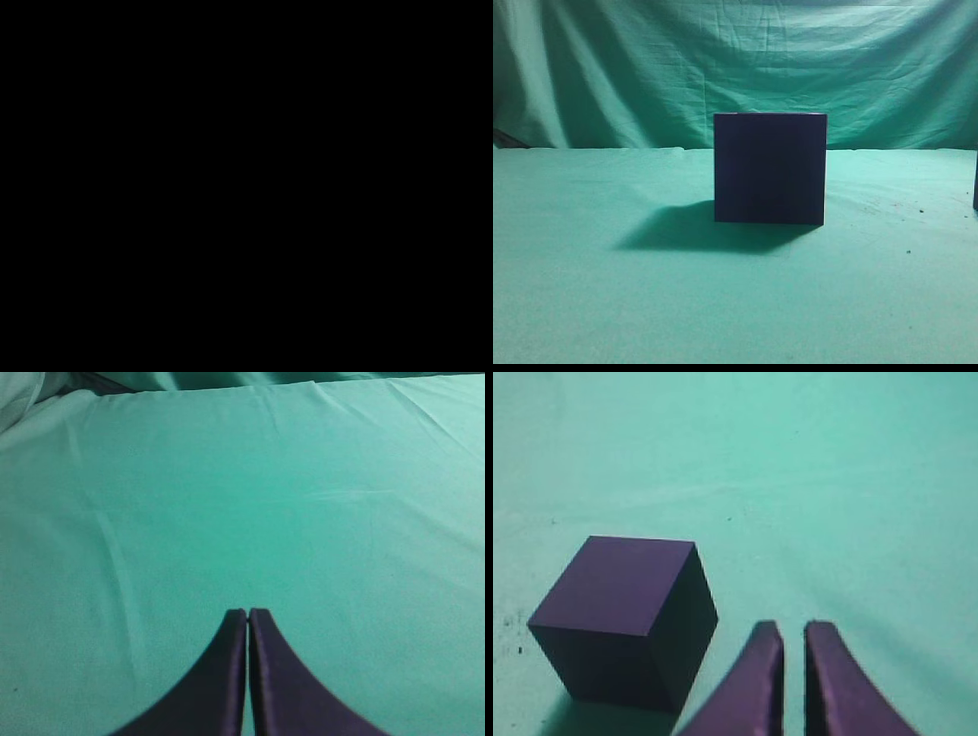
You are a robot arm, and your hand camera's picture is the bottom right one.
the cube block at (x=625, y=623) observed depth:
0.227 m
the cube block at (x=625, y=623) breadth:
0.082 m
